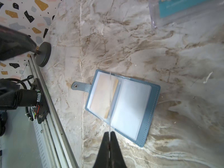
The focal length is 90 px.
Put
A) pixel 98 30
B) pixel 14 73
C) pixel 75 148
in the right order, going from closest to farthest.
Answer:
pixel 75 148, pixel 98 30, pixel 14 73

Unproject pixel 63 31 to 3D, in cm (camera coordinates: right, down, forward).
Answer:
(-20.5, -20.4, 38.6)

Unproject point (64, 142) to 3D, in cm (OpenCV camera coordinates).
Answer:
(-14.2, 16.1, 27.5)

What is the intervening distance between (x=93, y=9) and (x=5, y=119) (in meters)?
0.78

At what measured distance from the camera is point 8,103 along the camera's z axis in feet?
0.93

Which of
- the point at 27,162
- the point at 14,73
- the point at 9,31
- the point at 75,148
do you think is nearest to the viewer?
the point at 9,31

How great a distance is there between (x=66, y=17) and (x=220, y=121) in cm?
52.9

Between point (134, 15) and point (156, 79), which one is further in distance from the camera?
point (134, 15)

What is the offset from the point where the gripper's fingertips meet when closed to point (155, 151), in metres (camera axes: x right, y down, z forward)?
(0.074, 0.053, 0.061)

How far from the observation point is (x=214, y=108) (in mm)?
131

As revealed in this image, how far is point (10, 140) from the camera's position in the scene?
1.581ft

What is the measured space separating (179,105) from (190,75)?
0.157 ft

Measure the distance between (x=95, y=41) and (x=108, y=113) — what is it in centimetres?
19.5

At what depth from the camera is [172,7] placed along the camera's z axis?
164mm

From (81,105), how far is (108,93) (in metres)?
0.10

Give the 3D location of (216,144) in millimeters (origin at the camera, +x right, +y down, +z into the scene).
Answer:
(134, 72, 124)

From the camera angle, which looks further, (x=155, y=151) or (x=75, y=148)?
(x=75, y=148)

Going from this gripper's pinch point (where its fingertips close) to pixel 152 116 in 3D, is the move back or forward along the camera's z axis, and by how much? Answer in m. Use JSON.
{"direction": "forward", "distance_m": 0.064}

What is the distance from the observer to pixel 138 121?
16.6cm

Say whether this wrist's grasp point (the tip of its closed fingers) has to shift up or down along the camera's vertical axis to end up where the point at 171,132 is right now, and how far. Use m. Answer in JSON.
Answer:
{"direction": "down", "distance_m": 0.020}

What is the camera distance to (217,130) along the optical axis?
4.98 inches

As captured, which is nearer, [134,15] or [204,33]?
[204,33]

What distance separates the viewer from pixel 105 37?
25.5cm

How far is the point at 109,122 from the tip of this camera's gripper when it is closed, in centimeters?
10.5

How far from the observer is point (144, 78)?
18.5 cm

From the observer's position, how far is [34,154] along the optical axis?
0.34 meters

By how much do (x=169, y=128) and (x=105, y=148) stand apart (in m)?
0.13
